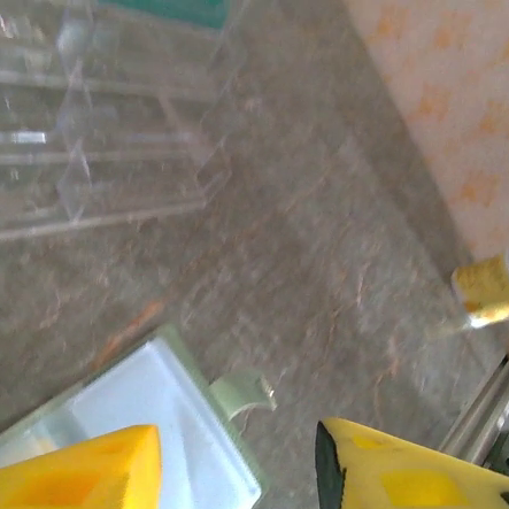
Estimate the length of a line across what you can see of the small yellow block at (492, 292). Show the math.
True size ≈ 7.4 cm
Edges: (484, 258), (500, 322)
Apparent size = √((500 - 484)² + (322 - 258)²) = 66 px
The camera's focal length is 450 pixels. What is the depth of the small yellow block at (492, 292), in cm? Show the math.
Depth = focal length · true size / apparent size = 450 · 7.4 / 66 = 50.5 cm
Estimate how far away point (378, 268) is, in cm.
42.4
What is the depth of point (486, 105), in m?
0.61
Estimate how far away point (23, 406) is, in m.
0.18
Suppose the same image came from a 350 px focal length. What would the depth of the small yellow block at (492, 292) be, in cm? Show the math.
Depth = focal length · true size / apparent size = 350 · 7.4 / 66 = 39.2 cm
